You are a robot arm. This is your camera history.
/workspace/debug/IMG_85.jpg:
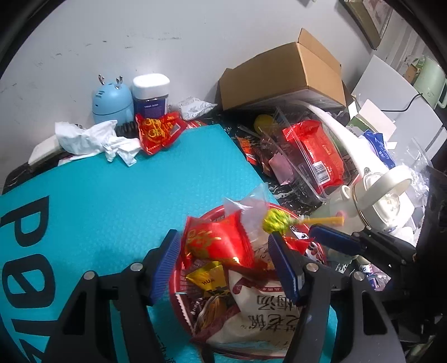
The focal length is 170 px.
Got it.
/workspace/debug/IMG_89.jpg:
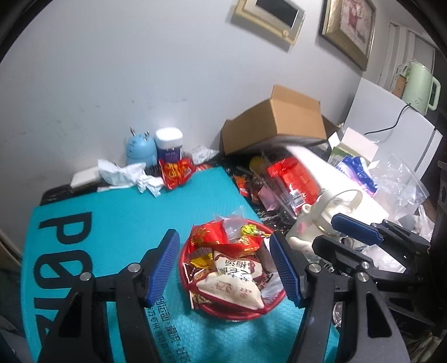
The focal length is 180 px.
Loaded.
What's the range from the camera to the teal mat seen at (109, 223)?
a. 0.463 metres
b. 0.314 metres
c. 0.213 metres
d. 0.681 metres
b. 0.314 metres
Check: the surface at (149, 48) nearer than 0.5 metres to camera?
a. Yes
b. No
a. Yes
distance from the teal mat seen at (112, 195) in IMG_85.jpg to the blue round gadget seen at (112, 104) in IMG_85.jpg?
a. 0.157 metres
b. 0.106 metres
a. 0.157 metres
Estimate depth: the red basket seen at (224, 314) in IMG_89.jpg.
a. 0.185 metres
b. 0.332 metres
a. 0.185 metres
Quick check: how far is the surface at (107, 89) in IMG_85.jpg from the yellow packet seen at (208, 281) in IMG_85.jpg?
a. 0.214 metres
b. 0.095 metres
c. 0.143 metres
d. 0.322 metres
d. 0.322 metres
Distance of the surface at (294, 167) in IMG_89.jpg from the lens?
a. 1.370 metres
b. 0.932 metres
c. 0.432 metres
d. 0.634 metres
c. 0.432 metres
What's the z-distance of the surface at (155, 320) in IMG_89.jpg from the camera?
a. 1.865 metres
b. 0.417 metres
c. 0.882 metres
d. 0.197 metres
d. 0.197 metres
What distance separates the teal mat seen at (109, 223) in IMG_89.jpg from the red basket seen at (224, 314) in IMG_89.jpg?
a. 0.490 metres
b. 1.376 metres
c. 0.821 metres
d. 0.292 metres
d. 0.292 metres
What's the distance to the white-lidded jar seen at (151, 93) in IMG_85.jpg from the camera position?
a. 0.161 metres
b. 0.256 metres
b. 0.256 metres
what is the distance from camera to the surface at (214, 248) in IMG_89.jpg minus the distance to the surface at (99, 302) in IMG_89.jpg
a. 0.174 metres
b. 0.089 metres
a. 0.174 metres
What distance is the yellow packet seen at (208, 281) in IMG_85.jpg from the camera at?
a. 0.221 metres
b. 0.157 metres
b. 0.157 metres
